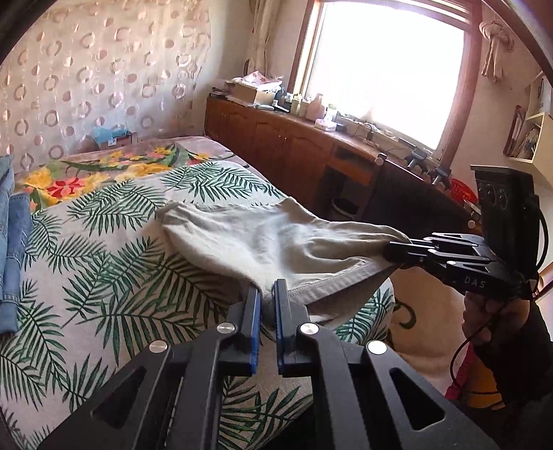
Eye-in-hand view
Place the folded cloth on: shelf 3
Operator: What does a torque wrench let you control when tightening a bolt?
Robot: How much turning force is applied
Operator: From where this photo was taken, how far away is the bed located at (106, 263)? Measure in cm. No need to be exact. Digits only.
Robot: 22
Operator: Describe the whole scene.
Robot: This is a bedroom with a bed covered in leaf-patterned bedding, and a crumpled piece of light cloth is being held at its edge. A long wooden desk or cabinet with clutter on top runs beneath a bright window. Black gripper parts reach in from the bottom, and another black device comes in from the right beside a person's hand.
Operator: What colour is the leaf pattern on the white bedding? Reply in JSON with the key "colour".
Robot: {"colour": "green"}
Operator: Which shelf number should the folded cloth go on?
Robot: The folded cloth should go on shelf 3.
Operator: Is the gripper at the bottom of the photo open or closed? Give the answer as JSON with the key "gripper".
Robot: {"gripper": "closed"}
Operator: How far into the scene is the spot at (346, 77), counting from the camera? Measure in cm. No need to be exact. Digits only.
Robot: 147
